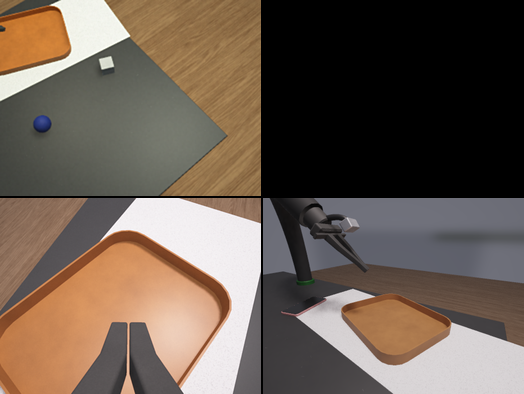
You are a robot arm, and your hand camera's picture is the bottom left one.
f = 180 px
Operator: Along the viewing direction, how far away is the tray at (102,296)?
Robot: 297 millimetres
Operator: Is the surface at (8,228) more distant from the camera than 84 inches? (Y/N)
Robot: N
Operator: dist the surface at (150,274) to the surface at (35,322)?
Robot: 203 millimetres
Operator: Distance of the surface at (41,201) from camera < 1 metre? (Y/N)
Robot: N
